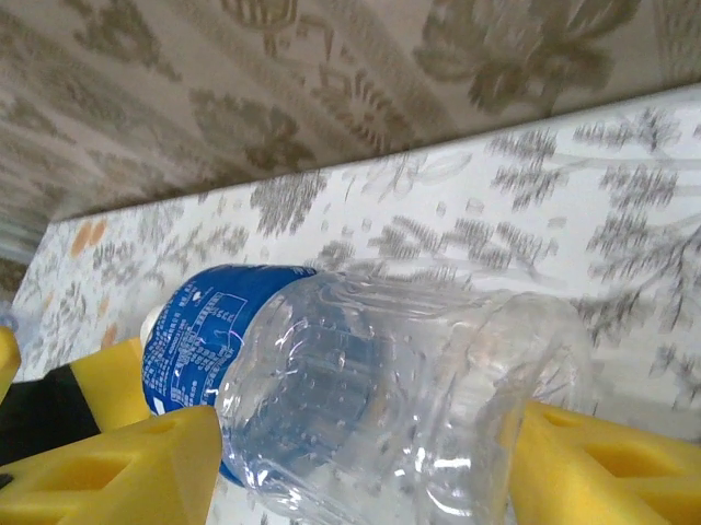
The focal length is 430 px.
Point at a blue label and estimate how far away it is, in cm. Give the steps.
Location: (195, 338)
Edges: (149, 406), (258, 266)
Span in pixels = √((258 − 149)² + (406 − 266)²) = 177 px
Physical span ≈ 5.3 cm
Depth = focal length × physical span ÷ span in pixels = 430 × 5.3 ÷ 177 = 12.9 cm
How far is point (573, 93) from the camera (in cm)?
15.6
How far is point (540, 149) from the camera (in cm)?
14.4
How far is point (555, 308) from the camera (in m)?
0.117
